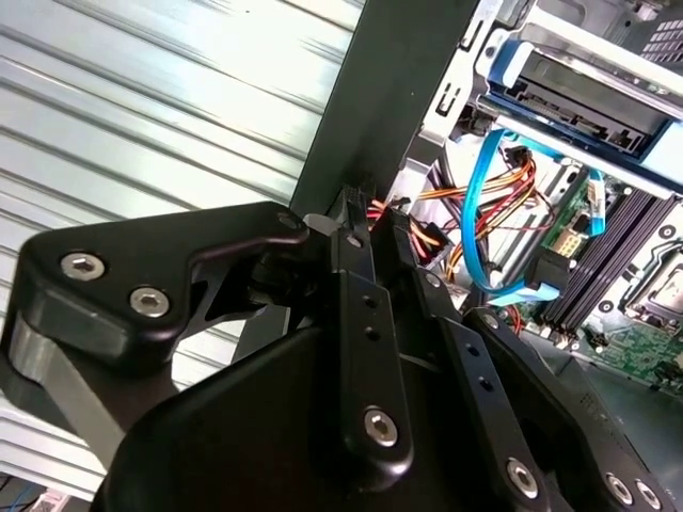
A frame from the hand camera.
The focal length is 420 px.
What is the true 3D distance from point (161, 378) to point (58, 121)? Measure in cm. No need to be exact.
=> 37 cm
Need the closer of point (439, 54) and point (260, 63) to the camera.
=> Point (439, 54)
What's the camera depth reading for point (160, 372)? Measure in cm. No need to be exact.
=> 7 cm
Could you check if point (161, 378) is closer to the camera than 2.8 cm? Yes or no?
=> No
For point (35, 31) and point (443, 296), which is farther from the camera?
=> Point (35, 31)
